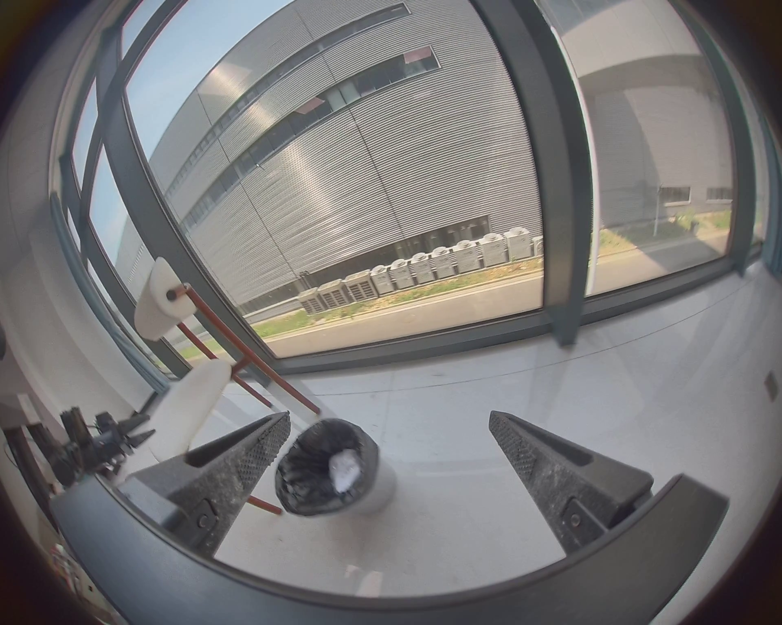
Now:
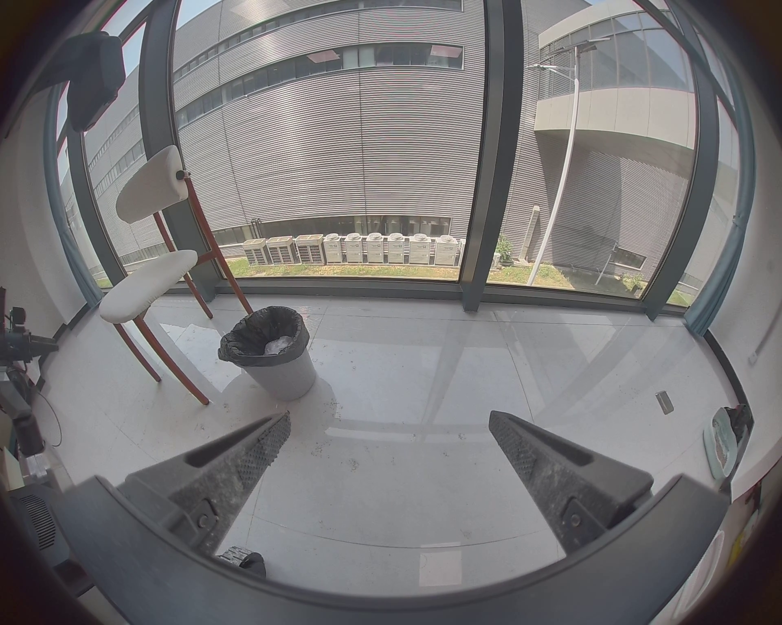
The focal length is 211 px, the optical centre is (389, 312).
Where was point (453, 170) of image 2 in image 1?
[503, 175]
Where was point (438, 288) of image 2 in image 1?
[521, 326]
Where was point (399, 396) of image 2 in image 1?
[503, 493]
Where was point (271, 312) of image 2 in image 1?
[325, 427]
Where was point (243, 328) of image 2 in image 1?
[298, 452]
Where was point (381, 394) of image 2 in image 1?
[480, 494]
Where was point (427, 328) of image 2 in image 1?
[520, 387]
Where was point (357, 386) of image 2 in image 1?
[448, 488]
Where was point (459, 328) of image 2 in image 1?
[559, 377]
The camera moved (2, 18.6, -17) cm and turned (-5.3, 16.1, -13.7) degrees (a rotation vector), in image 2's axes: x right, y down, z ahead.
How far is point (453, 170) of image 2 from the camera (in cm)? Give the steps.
Same point in image 1: (503, 175)
Lens distortion: too large to triangulate
Depth: about 71.2 cm
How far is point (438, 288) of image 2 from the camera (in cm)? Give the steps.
Same point in image 1: (521, 326)
Lens distortion: too large to triangulate
Depth: about 100.1 cm
